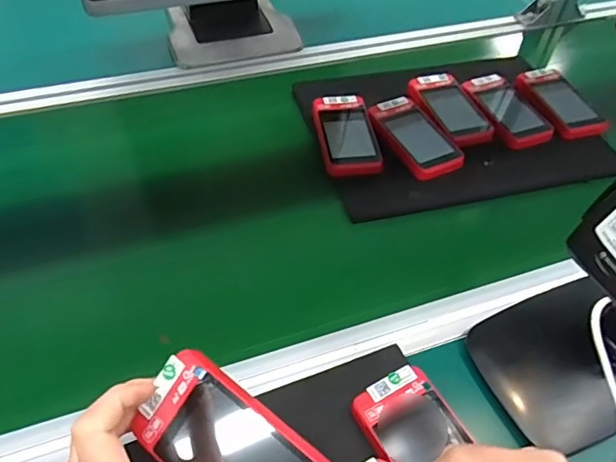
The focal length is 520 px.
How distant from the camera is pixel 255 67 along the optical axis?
0.736m

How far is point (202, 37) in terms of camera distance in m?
0.734

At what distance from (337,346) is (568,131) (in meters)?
0.407

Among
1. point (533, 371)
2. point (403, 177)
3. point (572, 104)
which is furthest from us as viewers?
point (572, 104)

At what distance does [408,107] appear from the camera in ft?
2.050

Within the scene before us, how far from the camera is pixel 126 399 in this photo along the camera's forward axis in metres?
0.276

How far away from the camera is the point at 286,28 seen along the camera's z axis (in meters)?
0.770

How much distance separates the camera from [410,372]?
39.4 cm

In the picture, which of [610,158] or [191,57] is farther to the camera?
[191,57]

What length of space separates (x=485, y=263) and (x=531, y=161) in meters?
0.194

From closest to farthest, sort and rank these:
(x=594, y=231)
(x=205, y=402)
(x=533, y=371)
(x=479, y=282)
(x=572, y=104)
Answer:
(x=594, y=231), (x=205, y=402), (x=533, y=371), (x=572, y=104), (x=479, y=282)

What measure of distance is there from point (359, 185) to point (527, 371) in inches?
9.90

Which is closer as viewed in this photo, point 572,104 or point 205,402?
point 205,402

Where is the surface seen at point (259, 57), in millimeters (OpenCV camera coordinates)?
(-69, -247, 739)

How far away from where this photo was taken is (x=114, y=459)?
259mm

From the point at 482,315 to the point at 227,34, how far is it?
53.7cm

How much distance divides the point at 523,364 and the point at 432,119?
31.0 centimetres

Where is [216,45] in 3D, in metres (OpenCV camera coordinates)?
(-0.129, -0.261, 0.732)

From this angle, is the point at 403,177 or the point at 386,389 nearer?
the point at 386,389

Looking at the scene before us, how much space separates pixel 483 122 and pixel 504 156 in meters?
0.048

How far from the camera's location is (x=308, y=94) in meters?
0.678

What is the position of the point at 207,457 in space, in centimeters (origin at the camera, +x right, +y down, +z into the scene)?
(-6.8, 15.4, 34.8)

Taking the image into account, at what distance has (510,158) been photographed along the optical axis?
1.991 ft
